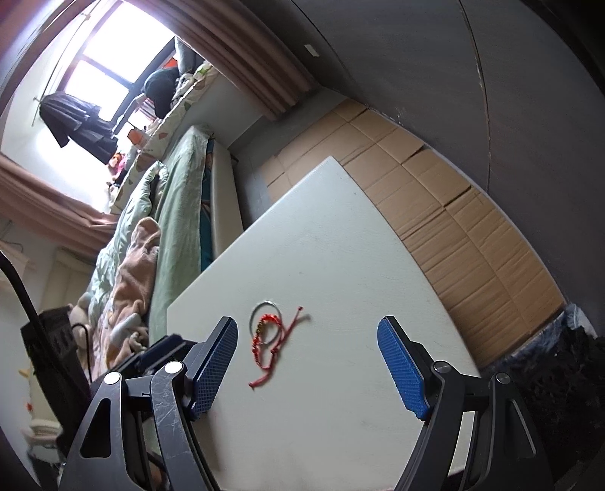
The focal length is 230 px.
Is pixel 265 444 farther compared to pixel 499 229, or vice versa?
pixel 499 229

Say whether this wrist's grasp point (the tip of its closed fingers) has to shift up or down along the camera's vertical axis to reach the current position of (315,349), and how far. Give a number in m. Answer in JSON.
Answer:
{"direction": "down", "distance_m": 0.047}

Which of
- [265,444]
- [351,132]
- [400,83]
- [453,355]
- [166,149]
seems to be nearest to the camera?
[453,355]

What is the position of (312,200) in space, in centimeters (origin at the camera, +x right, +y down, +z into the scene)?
(0.8, -7.3, 27.9)

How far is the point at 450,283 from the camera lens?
20.73 inches

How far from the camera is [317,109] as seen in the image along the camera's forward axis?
123.5 centimetres

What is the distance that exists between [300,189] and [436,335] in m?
0.239

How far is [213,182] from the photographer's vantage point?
3.299 ft

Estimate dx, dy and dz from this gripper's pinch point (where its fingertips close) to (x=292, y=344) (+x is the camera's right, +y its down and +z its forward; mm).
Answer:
(-15, 49, 96)

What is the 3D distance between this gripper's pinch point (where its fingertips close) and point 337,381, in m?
0.091

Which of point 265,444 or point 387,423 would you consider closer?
point 387,423

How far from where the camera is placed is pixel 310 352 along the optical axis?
21.0 centimetres

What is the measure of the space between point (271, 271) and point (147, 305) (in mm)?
451

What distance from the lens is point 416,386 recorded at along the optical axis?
6.7cm

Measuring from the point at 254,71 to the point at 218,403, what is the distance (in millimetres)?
1614

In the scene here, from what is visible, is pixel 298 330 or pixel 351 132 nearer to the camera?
pixel 298 330

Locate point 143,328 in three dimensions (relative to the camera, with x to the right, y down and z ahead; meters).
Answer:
(-0.406, 0.170, 0.462)

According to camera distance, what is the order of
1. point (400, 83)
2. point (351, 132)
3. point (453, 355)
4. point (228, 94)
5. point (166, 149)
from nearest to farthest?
1. point (453, 355)
2. point (400, 83)
3. point (351, 132)
4. point (228, 94)
5. point (166, 149)

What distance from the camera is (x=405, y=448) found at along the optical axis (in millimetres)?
122

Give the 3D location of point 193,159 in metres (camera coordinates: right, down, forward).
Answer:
(-0.545, -0.487, 0.957)

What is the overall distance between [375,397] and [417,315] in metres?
0.073

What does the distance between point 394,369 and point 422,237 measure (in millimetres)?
620

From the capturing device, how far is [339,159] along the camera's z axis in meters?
0.948

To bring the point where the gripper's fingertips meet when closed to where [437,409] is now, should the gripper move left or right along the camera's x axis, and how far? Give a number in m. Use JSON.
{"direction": "right", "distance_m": 0.038}

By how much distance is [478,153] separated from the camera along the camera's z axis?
439 mm

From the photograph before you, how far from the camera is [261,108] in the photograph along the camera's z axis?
129.4 centimetres

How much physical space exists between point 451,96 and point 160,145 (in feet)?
5.849
